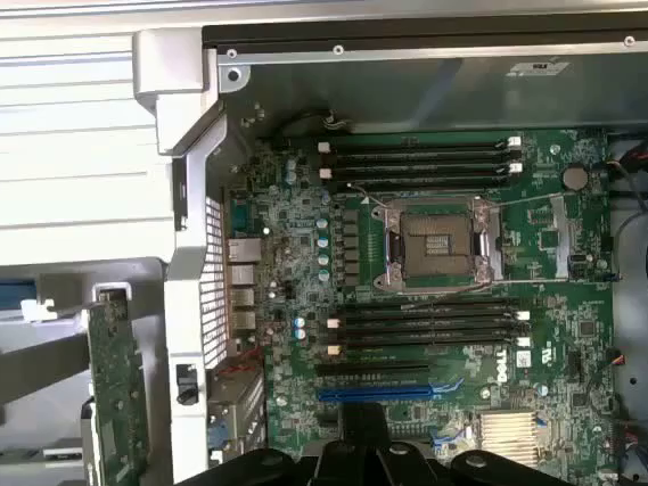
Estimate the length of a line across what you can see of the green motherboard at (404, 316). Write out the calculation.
Physical size ≈ 28.9 cm
Opposite edges: (255, 320), (612, 312)
Apparent size = √((612 - 255)² + (320 - 312)²) = 357 px
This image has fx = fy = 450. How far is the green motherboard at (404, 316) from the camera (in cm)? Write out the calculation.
Depth = focal length × physical size / apparent size = 450 × 28.9 / 357 = 36.4 cm
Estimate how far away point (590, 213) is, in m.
0.359
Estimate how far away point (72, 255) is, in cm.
38.2
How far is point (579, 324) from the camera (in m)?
0.361
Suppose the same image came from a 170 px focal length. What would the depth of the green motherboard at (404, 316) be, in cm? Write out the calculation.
Depth = focal length × physical size / apparent size = 170 × 28.9 / 357 = 13.8 cm
